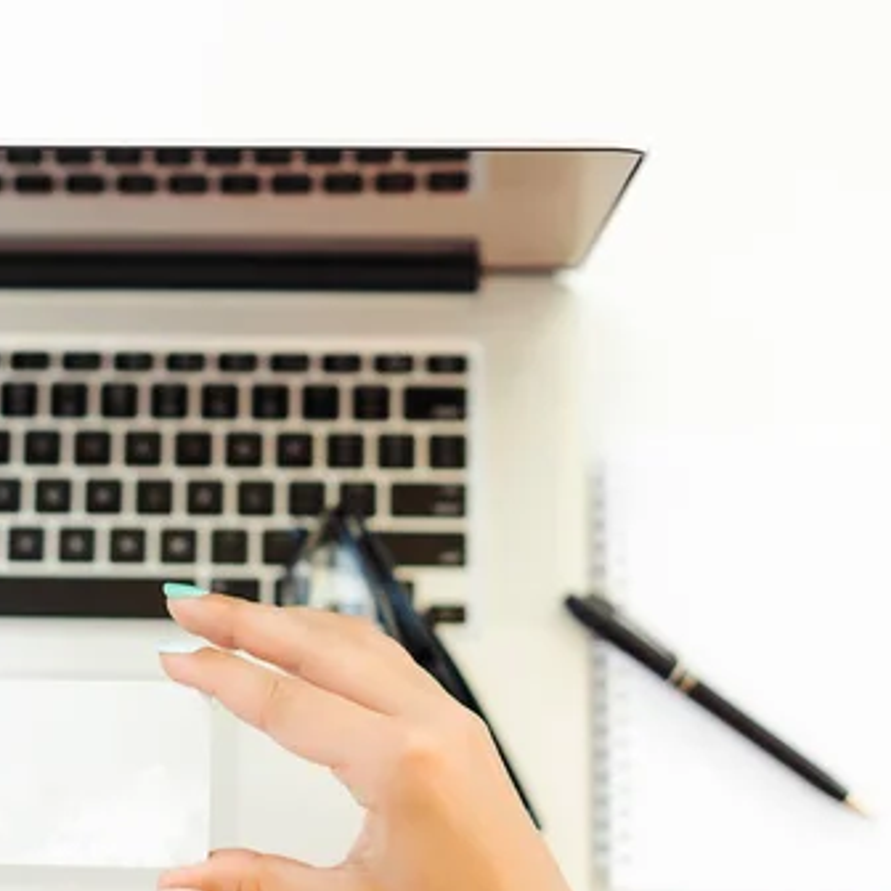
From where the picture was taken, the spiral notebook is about 60.5 cm away.
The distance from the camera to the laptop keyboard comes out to 61.7 cm.
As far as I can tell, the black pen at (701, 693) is 59.7 cm from the camera.
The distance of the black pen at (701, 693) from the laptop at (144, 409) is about 21.7 cm.
